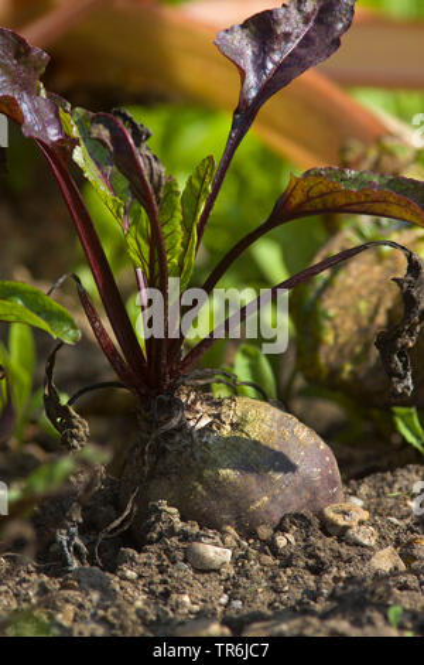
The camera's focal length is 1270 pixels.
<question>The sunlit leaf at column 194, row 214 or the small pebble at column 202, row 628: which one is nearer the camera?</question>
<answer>The nearer one is the small pebble.</answer>
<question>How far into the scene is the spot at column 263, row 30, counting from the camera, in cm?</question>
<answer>It's 57.1 centimeters away.</answer>
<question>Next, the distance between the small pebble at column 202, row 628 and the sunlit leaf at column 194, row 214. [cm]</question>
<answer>Just about 18.9 centimeters.</answer>
